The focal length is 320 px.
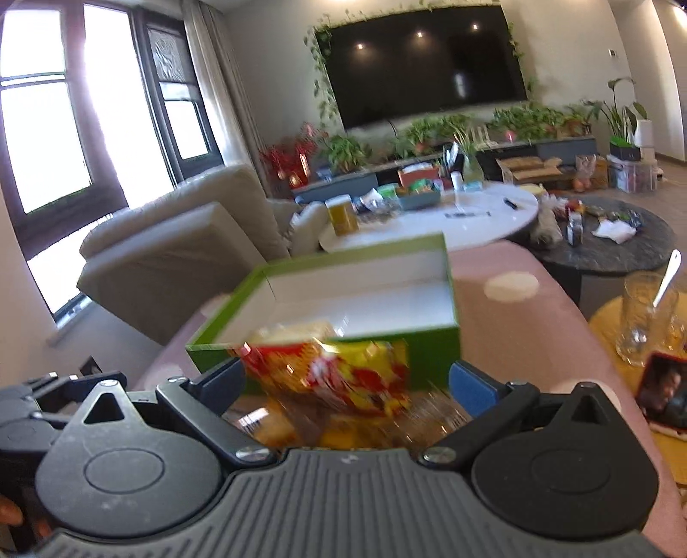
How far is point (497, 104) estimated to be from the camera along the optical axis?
6.627ft

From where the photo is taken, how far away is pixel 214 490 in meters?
0.043

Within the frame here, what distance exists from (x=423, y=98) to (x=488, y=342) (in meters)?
2.372

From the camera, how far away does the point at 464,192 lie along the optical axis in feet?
3.555

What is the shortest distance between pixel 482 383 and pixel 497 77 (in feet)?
8.880

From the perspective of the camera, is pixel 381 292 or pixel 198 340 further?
pixel 381 292

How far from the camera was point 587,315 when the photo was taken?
64.1 centimetres

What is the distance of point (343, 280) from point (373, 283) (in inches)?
1.64

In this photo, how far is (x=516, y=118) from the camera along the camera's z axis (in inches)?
76.42

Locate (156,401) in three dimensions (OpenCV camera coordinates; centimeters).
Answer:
(-5.5, 3.4, 7.7)

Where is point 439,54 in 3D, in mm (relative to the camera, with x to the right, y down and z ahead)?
(705, -1756, 1879)

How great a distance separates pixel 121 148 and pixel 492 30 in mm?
2704

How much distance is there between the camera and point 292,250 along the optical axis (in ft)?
2.858

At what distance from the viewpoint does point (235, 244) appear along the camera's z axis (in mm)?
606

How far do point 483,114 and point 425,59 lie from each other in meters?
0.624

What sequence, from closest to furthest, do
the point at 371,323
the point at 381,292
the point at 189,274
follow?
the point at 371,323
the point at 381,292
the point at 189,274

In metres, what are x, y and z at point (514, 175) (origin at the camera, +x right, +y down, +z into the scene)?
(1.114, -0.729, 1.811)

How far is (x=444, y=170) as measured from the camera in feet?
3.942

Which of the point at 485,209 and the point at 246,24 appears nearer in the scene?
the point at 485,209

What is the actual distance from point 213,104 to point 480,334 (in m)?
2.361

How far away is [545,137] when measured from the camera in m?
1.918

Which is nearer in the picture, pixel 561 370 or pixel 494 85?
pixel 561 370

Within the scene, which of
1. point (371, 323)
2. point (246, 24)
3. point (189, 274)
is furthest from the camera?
point (246, 24)
